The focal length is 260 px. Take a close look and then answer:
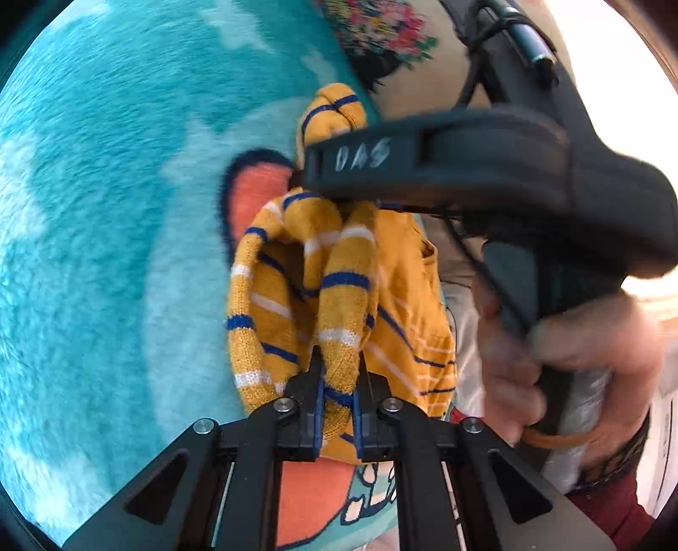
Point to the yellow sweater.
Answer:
(321, 296)

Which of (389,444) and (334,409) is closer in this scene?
(389,444)

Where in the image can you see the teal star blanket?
[106,211]

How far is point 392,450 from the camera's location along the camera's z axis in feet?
0.227

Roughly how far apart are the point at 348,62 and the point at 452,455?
0.371 m

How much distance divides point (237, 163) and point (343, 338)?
0.382 feet

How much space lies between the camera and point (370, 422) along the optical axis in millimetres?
79

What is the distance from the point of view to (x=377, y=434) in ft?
0.243

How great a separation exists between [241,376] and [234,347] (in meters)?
0.013

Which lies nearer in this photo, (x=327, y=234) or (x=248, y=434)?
(x=248, y=434)

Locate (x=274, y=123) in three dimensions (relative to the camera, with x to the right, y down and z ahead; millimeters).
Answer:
(-46, -114, 155)

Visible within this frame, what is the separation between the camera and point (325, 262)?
124 millimetres

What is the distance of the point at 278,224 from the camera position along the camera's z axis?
0.129m

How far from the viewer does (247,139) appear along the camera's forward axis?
13.9 centimetres

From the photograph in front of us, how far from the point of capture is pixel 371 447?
2.73 inches

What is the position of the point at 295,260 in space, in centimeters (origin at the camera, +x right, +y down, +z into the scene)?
(-2.4, -1.4, 14.3)

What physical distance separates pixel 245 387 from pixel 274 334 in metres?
0.034

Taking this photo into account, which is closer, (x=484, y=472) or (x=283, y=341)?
(x=484, y=472)

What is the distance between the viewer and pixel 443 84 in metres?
0.200
